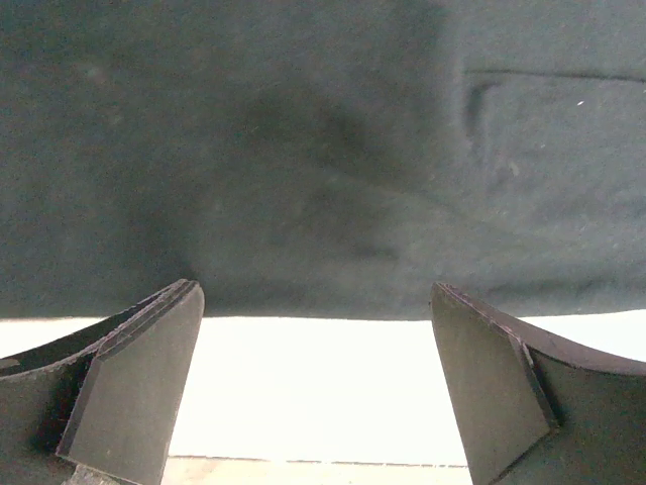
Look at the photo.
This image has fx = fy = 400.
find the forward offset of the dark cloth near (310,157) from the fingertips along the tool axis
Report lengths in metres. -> 0.038 m more.
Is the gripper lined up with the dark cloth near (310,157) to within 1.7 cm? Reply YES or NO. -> NO.
